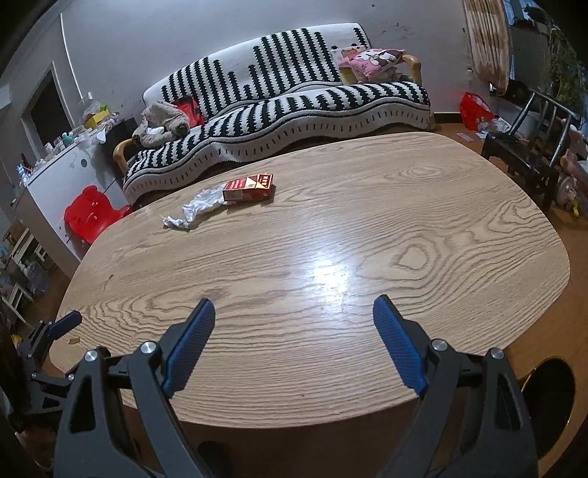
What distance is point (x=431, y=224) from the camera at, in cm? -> 26.9 centimetres
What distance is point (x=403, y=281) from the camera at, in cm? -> 22.7 centimetres
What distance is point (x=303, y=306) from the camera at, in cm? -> 23.9 centimetres
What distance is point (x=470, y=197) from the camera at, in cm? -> 28.3 centimetres
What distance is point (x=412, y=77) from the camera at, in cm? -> 80.7 centimetres
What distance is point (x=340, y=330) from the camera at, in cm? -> 21.0 centimetres
